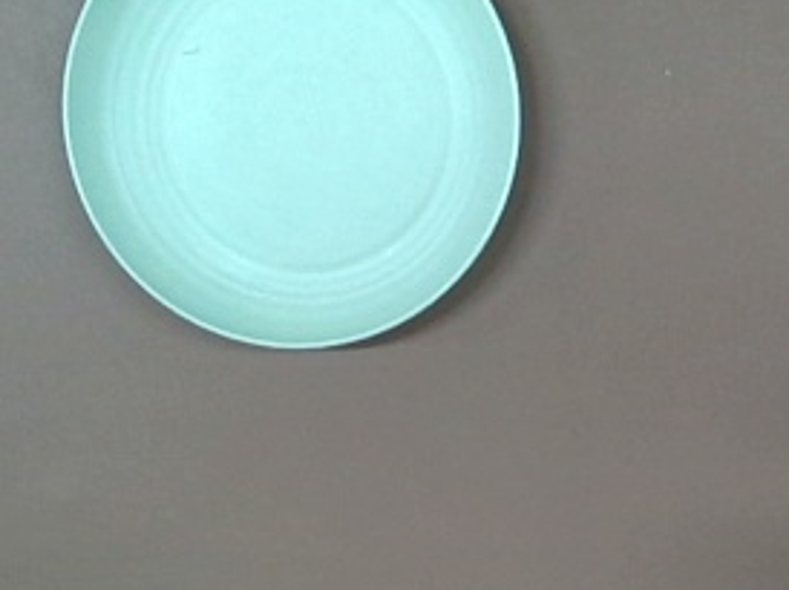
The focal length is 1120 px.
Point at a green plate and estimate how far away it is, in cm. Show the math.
Pixel: (292, 90)
Opposite edges: (64, 112), (516, 112)
Size in pixels = 516 - 64 = 452 px
True size ≈ 22.7 cm
Distance from the camera = focal length * true size / size in pixels = 1120 * 22.7 / 452 = 56.2 cm
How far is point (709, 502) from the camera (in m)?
0.59
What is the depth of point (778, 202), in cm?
56.1
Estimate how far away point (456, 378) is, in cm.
58.7
